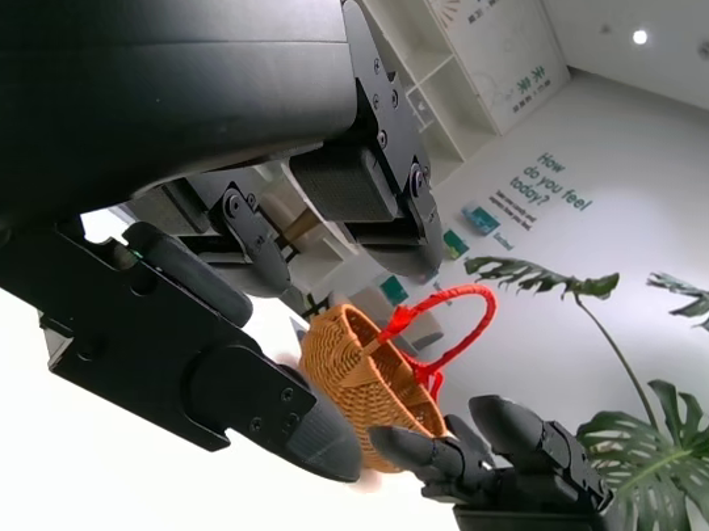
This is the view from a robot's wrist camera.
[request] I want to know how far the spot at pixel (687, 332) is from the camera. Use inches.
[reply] 104.8
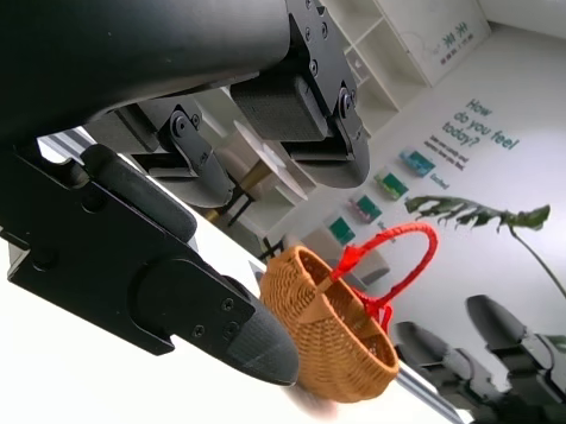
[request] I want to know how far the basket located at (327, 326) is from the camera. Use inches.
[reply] 18.8
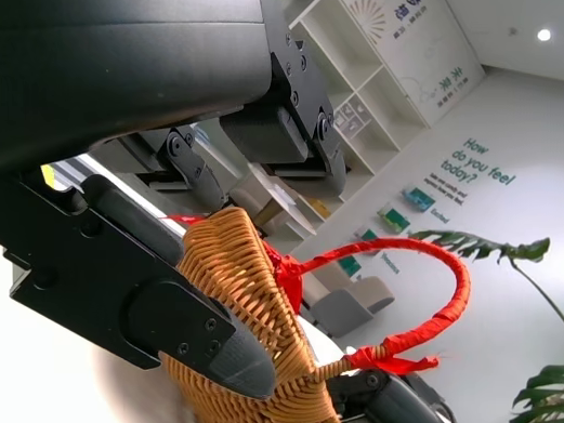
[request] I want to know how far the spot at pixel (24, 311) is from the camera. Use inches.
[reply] 10.8
